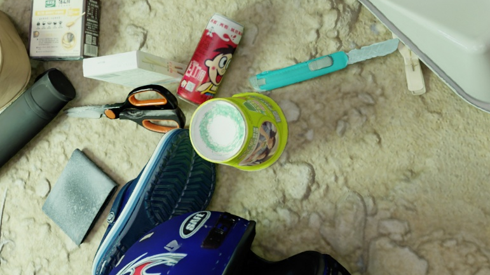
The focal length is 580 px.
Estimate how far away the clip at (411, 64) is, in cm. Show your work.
Edges: (402, 41), (416, 95)
Real size across the view ~ 7.0 cm
Size in pixels = sqrt((416 - 402)**2 + (95 - 41)**2) = 56 px
Depth = focal length * real size / size in pixels = 580 * 7.0 / 56 = 72.5 cm
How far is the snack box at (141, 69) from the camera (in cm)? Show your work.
Edges: (83, 73), (186, 65)
Real size across the view ~ 14.6 cm
Size in pixels = sqrt((186 - 83)**2 + (73 - 65)**2) = 103 px
Depth = focal length * real size / size in pixels = 580 * 14.6 / 103 = 82.2 cm
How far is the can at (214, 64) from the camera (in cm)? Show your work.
Edges: (229, 19), (190, 102)
Real size across the view ~ 13.3 cm
Size in pixels = sqrt((229 - 190)**2 + (102 - 19)**2) = 92 px
Depth = focal length * real size / size in pixels = 580 * 13.3 / 92 = 83.8 cm
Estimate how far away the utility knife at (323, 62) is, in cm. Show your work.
Edges: (251, 85), (397, 46)
Real size across the view ~ 20.3 cm
Size in pixels = sqrt((397 - 251)**2 + (85 - 46)**2) = 151 px
Depth = focal length * real size / size in pixels = 580 * 20.3 / 151 = 78.0 cm
